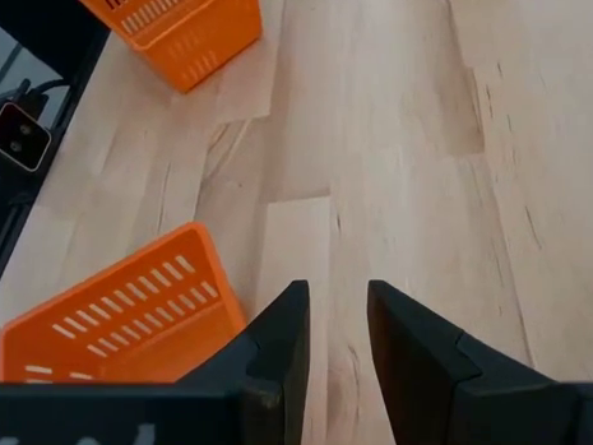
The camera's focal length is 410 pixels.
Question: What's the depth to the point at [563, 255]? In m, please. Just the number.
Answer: 0.200

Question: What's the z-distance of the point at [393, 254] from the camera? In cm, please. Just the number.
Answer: 22.5

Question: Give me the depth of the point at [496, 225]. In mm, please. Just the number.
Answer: 217

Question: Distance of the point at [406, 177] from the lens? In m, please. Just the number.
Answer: 0.247

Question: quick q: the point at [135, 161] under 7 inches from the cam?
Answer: no

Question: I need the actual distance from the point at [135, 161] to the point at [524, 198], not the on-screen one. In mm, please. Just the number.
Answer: 270

